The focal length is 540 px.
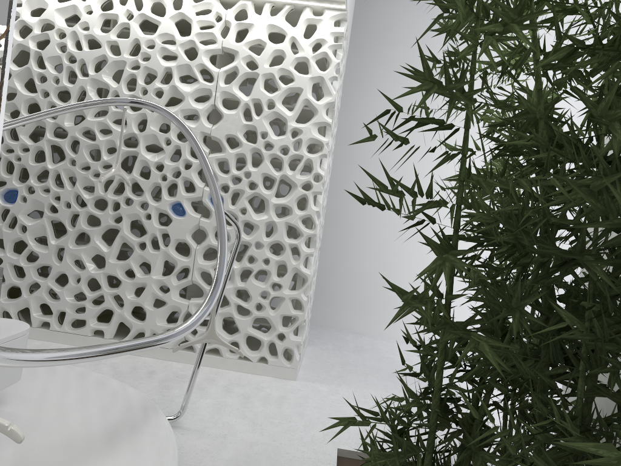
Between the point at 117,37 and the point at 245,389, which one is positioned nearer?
the point at 245,389

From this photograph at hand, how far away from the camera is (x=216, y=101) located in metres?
4.53

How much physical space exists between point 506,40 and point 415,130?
17.6 feet

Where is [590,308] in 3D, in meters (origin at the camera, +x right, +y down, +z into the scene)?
(0.71, 0.19, 1.35)

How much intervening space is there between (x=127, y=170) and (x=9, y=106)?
1.24 metres

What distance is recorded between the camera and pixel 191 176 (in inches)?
180

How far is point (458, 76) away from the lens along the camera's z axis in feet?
21.6

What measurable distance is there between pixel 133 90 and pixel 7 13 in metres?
2.63

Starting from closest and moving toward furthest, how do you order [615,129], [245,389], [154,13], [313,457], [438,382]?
[615,129] < [438,382] < [313,457] < [245,389] < [154,13]

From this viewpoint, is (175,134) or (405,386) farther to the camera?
(175,134)

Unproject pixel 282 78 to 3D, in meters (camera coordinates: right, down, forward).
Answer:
(-0.29, -1.61, 5.62)

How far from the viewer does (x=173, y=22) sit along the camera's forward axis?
4573mm

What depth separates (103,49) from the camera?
15.0 ft

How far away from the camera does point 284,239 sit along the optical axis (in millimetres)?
4521

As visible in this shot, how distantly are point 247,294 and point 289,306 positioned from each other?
1.29 metres

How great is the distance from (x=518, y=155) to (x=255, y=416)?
8.66ft

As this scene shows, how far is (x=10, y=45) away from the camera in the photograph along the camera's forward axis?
7.65 ft

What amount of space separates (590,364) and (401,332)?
5.43m

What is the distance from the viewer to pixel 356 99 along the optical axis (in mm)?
6691

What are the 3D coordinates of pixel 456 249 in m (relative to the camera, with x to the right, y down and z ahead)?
(0.45, 0.05, 1.67)

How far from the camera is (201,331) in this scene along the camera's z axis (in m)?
4.60

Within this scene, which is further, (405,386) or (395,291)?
(405,386)

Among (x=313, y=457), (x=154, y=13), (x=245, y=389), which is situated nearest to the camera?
(x=313, y=457)
